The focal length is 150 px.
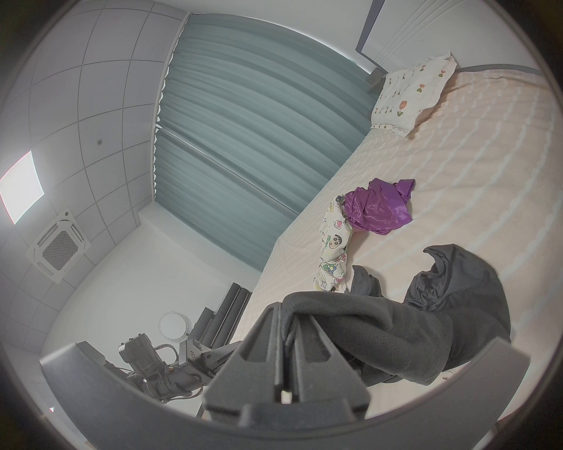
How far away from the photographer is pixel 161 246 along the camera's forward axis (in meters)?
2.551

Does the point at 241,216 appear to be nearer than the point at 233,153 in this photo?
No

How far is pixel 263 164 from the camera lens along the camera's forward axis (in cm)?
169.5

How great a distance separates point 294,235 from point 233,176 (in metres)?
1.208

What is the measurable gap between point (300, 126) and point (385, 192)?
4.337 feet

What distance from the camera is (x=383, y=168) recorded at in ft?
1.779

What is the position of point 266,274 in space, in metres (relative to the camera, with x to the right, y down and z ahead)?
(-0.128, 0.441, 1.321)

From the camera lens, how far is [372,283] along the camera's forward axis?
0.945 ft

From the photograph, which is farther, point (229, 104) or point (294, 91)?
point (229, 104)

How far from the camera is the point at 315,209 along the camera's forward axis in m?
1.176

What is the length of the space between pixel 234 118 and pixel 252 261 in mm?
2414

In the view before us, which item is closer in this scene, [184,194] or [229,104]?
[229,104]

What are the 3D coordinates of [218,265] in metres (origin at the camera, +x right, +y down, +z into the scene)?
(-1.185, 0.755, 2.701)

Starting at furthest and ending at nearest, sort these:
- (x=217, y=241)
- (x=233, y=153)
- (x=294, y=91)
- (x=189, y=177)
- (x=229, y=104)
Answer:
(x=217, y=241) > (x=189, y=177) > (x=233, y=153) > (x=229, y=104) > (x=294, y=91)

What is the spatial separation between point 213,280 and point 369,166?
9.948 ft

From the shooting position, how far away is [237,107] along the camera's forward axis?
1.351m

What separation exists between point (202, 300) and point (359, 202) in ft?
9.741

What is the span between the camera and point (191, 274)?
2567mm

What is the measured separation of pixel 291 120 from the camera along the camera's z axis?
4.376 ft

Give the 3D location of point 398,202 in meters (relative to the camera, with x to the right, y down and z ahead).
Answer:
(0.314, -0.061, 0.342)

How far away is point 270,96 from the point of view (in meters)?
1.228

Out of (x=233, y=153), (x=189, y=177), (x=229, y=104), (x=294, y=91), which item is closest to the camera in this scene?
(x=294, y=91)

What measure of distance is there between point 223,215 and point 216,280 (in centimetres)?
133.9
